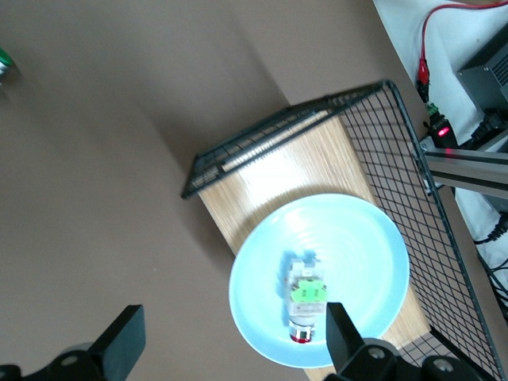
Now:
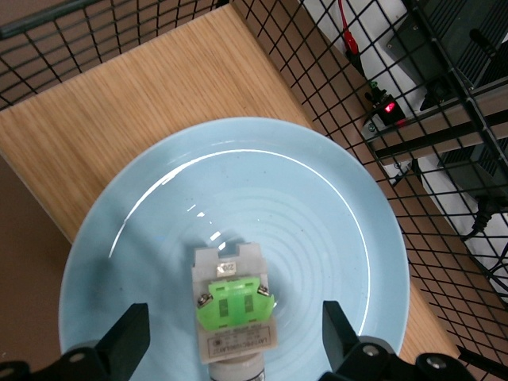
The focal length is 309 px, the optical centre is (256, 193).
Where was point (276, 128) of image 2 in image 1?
[347, 199]
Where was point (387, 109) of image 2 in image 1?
[441, 133]
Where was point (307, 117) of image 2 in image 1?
[368, 183]
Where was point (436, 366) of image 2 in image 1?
on the gripper
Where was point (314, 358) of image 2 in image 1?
hidden
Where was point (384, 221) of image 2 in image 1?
[400, 255]
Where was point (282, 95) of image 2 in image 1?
[354, 169]
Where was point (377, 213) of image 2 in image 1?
[397, 250]
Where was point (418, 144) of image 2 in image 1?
[453, 178]
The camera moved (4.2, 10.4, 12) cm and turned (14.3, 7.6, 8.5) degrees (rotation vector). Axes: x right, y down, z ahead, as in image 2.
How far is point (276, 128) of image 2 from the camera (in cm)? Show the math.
In image 1: (347, 199)
Lens distortion: small
Without the rotation = (347, 199) rotated by (-14.3, -7.6, -8.5) degrees = (312, 266)
Shift in y = 266 - 128 = 138 px
Pixels from centre = 266 - 193 = 73 px
Depth = (focal length * move down - pixels from centre * move ahead) / shift = (309 * 10.4 - 73 * 12) / 138 = (3213.6 - 876) / 138 = 2337.6 / 138 = 16.9 cm
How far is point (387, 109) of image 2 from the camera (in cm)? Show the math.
In image 1: (441, 133)
Lens distortion: small
Without the rotation = (441, 133) rotated by (-14.3, -7.6, -8.5) degrees = (381, 191)
Shift in y = 191 - 109 = 82 px
Pixels from centre = 191 - 193 = -2 px
Depth = (focal length * move down - pixels from centre * move ahead) / shift = (309 * 10.4 - (-2) * 12) / 82 = (3213.6 - (-24)) / 82 = 3237.6 / 82 = 39.5 cm
